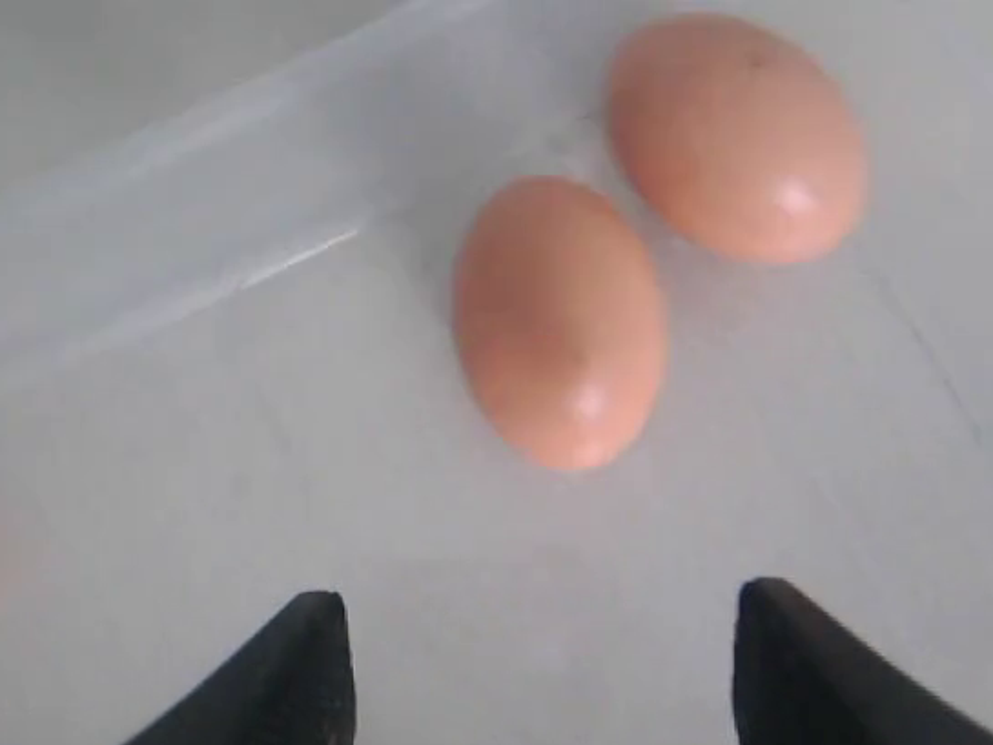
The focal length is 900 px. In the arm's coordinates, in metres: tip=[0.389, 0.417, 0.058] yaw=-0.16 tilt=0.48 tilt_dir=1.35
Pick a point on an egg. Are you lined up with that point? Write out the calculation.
Egg: at (558, 295)
Where the gripper would land: (517, 597)
Gap right in the picture ~ 0.006 m
Gap up in the picture ~ 0.060 m
Picture right, in the arm's axes = (cos(yaw), sin(yaw)) = (cos(-0.16), sin(-0.16)) = (0.987, -0.159)
Picture up, in the arm's axes = (-sin(yaw), cos(yaw)) = (0.159, 0.987)
Move = gap right * picture right + gap up * picture up = 0.006 * (0.987, -0.159) + 0.060 * (0.159, 0.987) = (0.015, 0.058) m
Goal = tip + move = (0.389, 0.417) + (0.015, 0.058) = (0.404, 0.475) m
Length of the move = sqrt(0.015**2 + 0.058**2) = 0.060 m
Lined up (within 0.02 m)? 0.060 >= 0.02, so no
